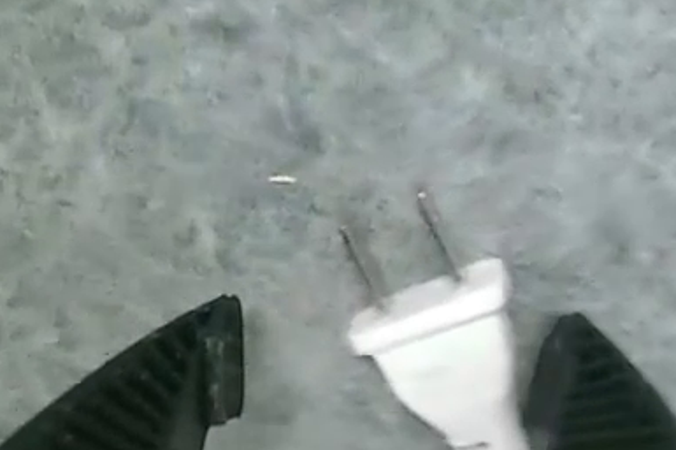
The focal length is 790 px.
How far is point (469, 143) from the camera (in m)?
0.122
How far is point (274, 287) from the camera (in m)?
0.136
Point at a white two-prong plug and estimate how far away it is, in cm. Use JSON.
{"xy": [439, 338], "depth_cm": 12.7}
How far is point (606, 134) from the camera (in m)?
0.117
